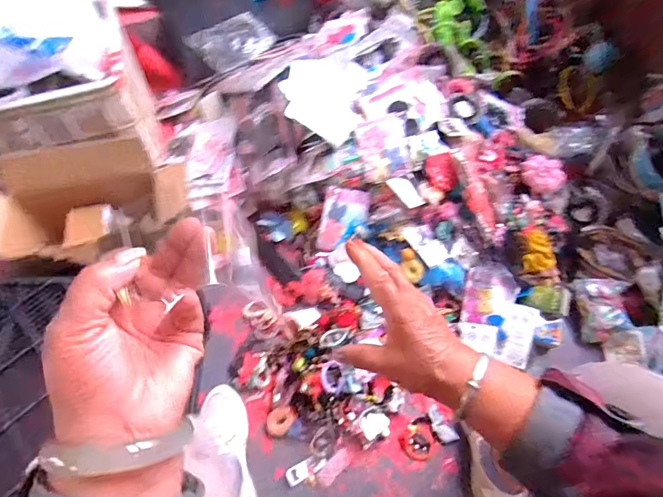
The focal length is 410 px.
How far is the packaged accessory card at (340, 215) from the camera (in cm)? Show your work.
Opposite edges: (343, 187), (329, 252)
Actual span ~ 15.0 cm
Span in pixels = sqrt((343 - 329)**2 + (252 - 187)**2) = 66 px
Depth = focal length * actual span / span in pixels = 410 * 15.0 / 66 = 93.2 cm
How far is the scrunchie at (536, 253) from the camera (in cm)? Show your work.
Opposite edges: (534, 226), (534, 274)
Actual span ~ 10.4 cm
Span in pixels = 274 - 226 = 48 px
Depth = focal length * actual span / span in pixels = 410 * 10.4 / 48 = 88.8 cm
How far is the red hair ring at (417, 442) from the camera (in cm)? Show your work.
Opposite edges: (405, 430), (427, 459)
Actual span ~ 6.7 cm
Span in pixels = sqrt((427 - 405)**2 + (459 - 430)**2) = 36 px
Depth = focal length * actual span / span in pixels = 410 * 6.7 / 36 = 76.3 cm
